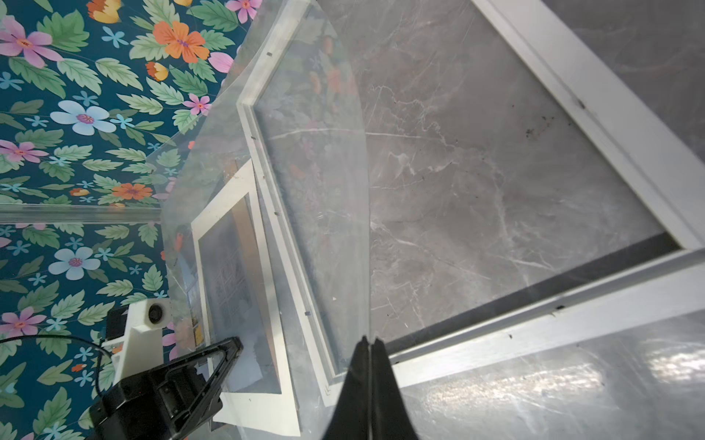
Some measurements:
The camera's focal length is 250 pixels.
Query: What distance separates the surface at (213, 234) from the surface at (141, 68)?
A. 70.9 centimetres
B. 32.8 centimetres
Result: B.
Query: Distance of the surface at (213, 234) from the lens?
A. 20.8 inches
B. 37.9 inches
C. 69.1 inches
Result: A.
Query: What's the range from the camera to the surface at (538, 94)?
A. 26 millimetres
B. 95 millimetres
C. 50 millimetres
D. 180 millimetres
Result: D.
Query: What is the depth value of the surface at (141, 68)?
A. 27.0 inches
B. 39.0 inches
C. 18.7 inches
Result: C.
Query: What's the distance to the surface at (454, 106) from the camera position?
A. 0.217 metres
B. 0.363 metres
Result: A.
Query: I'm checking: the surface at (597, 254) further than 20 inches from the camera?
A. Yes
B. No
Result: B.
